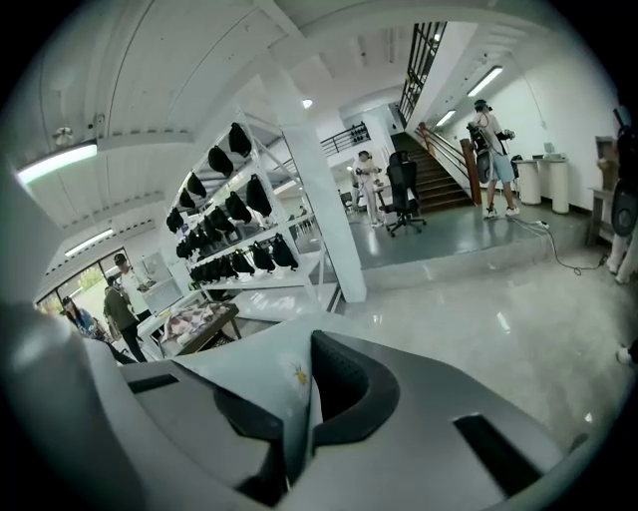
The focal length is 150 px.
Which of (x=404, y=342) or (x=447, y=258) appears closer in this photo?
(x=404, y=342)

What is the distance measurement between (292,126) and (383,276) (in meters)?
1.676

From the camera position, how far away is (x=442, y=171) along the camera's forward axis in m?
2.713

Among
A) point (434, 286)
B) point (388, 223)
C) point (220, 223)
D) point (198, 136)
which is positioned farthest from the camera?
point (388, 223)

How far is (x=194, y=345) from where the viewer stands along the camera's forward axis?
67.5 cm

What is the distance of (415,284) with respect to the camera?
4.554 ft

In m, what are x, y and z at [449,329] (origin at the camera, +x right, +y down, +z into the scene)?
(0.942, 0.526, 0.811)

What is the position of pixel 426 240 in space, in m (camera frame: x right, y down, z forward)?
(1.335, -0.200, 1.614)

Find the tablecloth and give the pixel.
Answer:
(253,371)

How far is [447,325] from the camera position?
0.847 m

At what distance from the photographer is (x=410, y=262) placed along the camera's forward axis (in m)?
1.331

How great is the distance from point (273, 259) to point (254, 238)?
26.6cm

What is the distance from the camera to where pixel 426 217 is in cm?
235.9

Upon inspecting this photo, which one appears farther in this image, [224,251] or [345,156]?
[345,156]

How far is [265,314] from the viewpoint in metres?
1.673

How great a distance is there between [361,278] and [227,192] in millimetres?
1442

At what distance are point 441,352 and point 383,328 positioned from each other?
1.561 feet

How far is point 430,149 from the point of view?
10.075 feet
